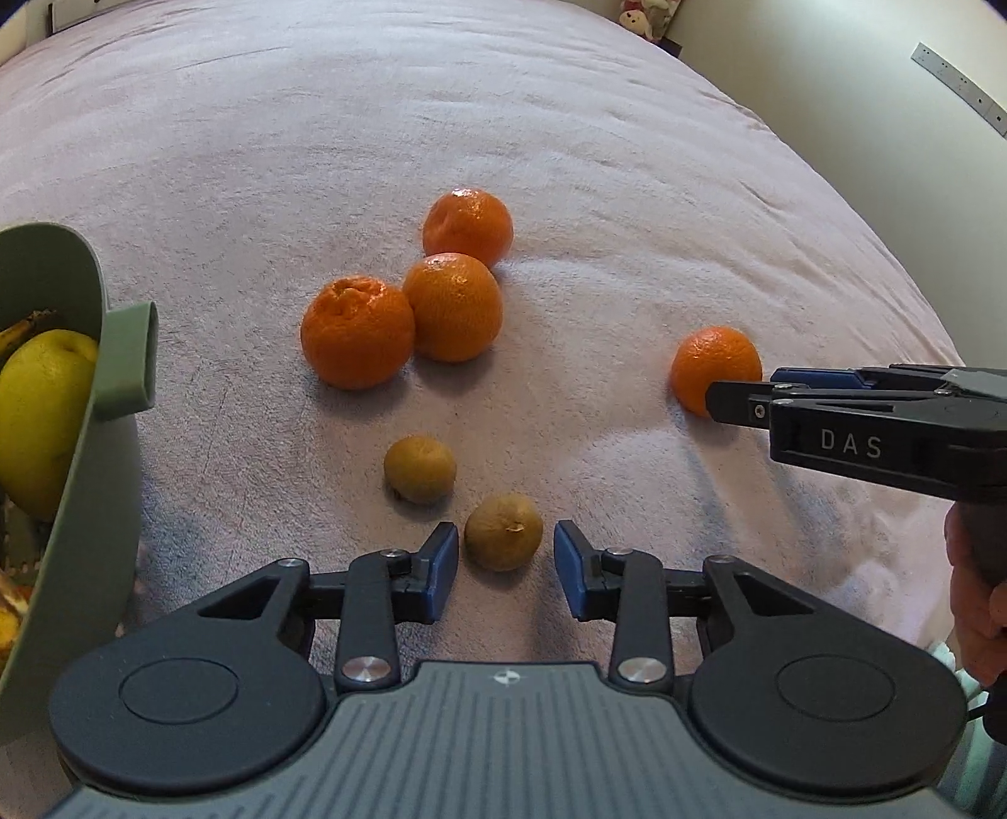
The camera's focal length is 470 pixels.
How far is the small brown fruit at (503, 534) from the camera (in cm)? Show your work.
True size ≈ 2.8 cm
Edge pixels: (503, 494), (503, 572)
Size in pixels = 572 - 494 = 78 px
Distance = focal length · true size / size in pixels = 470 · 2.8 / 78 = 16.9 cm
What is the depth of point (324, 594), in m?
0.094
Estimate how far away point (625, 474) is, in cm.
20.1
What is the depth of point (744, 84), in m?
1.426
